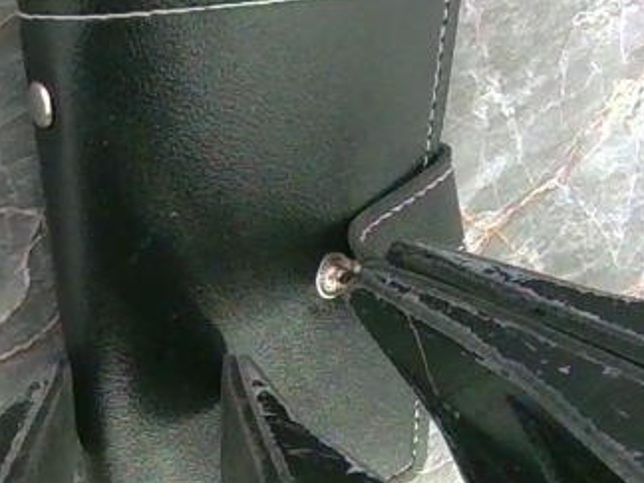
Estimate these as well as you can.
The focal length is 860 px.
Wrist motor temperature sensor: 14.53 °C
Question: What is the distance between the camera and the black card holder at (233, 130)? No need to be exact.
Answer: roughly 13 centimetres

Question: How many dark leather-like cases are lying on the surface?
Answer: One case.

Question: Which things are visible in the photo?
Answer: A dark leather-like case with pale stitching and metal fasteners, a grey veined surface, and dark gripper fingers are visible.

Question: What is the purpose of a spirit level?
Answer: A spirit level is used to check whether a surface is exactly horizontal or vertical.

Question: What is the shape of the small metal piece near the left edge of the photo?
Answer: The small metal piece appears rounded, like an oval.

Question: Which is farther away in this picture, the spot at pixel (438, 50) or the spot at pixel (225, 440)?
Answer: the spot at pixel (438, 50)

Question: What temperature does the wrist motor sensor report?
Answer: 14.53 °C

